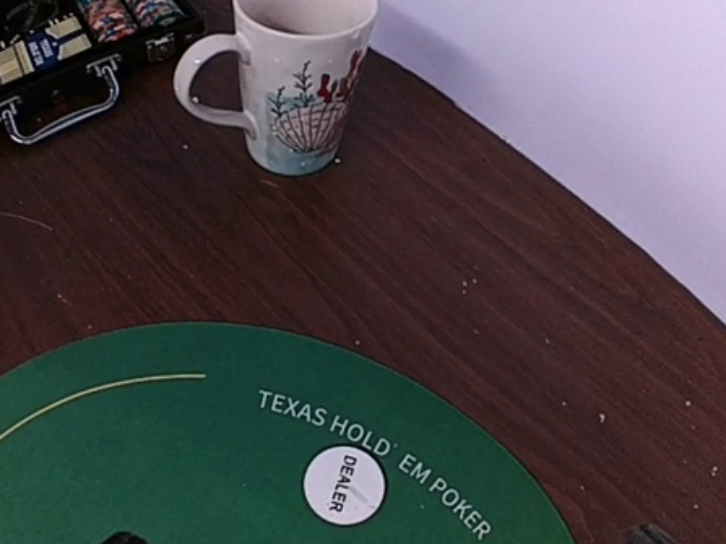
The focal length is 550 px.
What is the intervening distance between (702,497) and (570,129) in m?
0.316

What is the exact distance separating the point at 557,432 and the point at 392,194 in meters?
0.216

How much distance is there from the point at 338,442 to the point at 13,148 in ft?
1.165

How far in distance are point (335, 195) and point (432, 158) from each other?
94 millimetres

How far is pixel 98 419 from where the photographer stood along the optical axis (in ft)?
0.996

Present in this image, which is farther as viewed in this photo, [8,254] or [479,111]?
[479,111]

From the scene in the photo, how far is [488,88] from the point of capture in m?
0.468

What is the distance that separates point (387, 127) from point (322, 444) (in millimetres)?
272

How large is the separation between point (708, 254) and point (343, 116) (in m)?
0.321

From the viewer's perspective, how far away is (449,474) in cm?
32.2

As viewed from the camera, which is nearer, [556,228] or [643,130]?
[643,130]

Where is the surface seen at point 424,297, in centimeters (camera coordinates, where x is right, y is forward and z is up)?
(4.3, 38.4, -1.8)

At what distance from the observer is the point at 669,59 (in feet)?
1.106

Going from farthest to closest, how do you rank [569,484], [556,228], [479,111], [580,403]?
[479,111]
[556,228]
[580,403]
[569,484]

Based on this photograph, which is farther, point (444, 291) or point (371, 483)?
point (444, 291)

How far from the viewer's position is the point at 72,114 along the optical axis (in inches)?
16.01

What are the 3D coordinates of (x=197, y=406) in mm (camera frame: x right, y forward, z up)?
(-101, 319, -82)

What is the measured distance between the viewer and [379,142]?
45.2cm

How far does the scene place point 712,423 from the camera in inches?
14.44

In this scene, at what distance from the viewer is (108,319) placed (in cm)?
33.9

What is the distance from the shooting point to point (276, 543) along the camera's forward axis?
28.6 centimetres

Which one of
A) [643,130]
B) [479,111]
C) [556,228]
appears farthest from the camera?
[479,111]

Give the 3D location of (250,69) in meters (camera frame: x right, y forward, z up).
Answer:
(-0.072, 0.331, 0.129)
